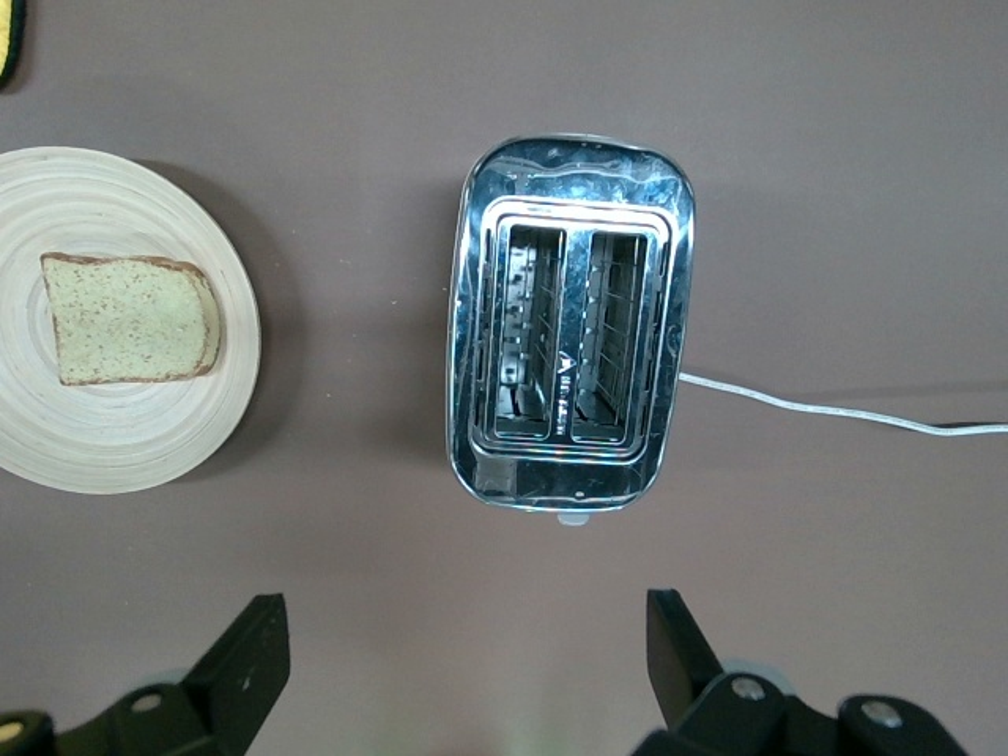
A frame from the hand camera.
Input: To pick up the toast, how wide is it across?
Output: 14.4 cm
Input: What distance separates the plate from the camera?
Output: 56.1 cm
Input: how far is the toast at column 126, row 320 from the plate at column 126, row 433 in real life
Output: 10.9 cm
